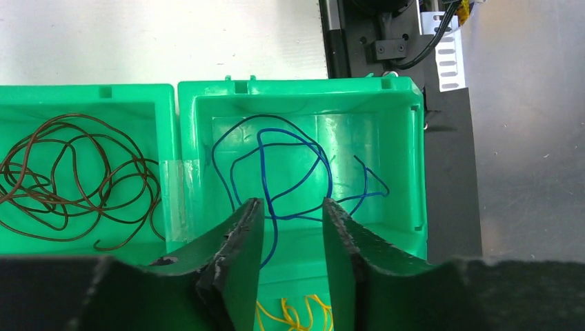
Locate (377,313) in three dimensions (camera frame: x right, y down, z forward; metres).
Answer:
(0.015, 0.027, 0.055)

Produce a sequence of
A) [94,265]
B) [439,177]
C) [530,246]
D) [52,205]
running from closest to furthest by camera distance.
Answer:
[94,265] → [52,205] → [439,177] → [530,246]

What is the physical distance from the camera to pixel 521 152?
0.975 ft

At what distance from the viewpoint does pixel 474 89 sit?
28.4 centimetres

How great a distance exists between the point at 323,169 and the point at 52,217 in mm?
213

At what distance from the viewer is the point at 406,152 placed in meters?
0.23

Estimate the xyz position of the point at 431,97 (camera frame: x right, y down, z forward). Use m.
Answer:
(0.123, -0.064, 0.273)

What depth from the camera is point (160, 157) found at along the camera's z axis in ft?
0.54

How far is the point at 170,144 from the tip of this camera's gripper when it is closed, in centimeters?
7.5

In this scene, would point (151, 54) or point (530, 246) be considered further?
point (530, 246)

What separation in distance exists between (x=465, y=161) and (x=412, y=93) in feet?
0.43

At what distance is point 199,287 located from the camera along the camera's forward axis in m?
0.05

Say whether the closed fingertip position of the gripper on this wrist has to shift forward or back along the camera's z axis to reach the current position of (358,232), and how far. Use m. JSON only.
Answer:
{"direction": "back", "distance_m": 0.052}

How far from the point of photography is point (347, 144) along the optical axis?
10.28 inches

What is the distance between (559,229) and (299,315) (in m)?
0.28

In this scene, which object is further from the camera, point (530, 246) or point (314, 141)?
point (530, 246)

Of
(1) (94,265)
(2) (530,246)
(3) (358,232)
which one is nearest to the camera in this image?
(1) (94,265)

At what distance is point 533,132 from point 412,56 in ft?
0.50

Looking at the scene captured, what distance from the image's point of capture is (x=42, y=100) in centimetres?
15.4

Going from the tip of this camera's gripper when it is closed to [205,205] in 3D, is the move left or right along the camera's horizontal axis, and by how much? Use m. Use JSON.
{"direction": "left", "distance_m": 0.052}

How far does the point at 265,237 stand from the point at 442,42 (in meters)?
0.24

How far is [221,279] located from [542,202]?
359 millimetres

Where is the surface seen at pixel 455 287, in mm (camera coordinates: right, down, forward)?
(18, 13, 33)

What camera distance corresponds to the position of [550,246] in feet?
1.01

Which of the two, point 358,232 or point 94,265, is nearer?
point 94,265

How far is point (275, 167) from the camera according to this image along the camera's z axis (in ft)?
0.83

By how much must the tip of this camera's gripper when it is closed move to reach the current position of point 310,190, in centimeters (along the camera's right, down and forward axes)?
(1.3, 0.1, 10.8)
